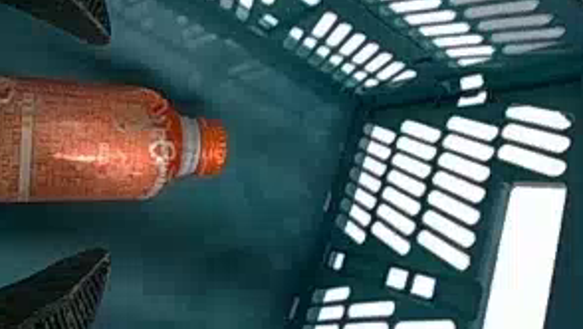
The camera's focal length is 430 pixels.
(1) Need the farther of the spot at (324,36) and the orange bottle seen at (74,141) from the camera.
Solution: the spot at (324,36)
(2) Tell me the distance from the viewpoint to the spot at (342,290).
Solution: 0.329 metres
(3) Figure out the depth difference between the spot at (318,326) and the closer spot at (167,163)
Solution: 0.104 metres
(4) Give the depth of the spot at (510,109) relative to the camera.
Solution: 0.269 metres
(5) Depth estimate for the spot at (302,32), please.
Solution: 0.301 metres
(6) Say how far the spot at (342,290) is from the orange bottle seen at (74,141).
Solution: 0.217 metres
